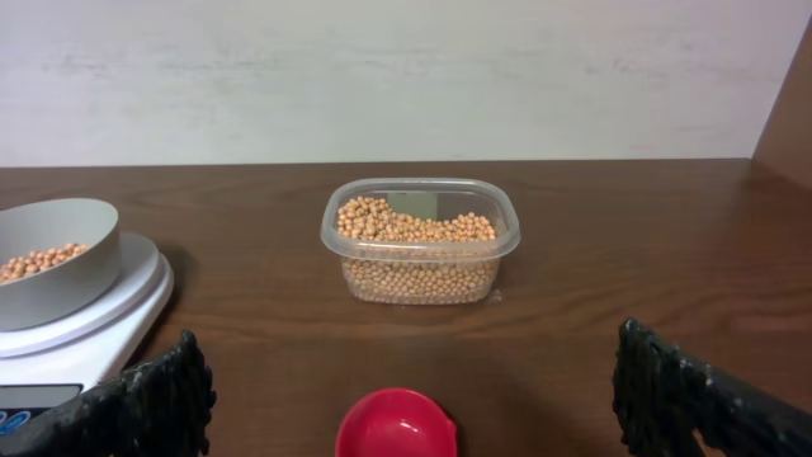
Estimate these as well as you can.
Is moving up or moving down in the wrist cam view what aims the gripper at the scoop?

Down

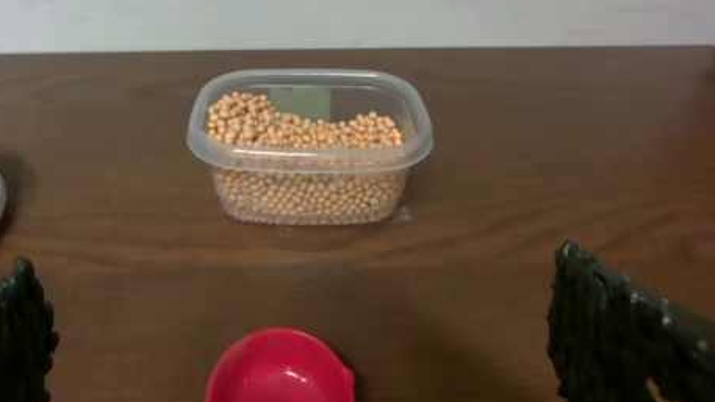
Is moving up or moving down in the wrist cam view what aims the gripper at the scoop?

Down

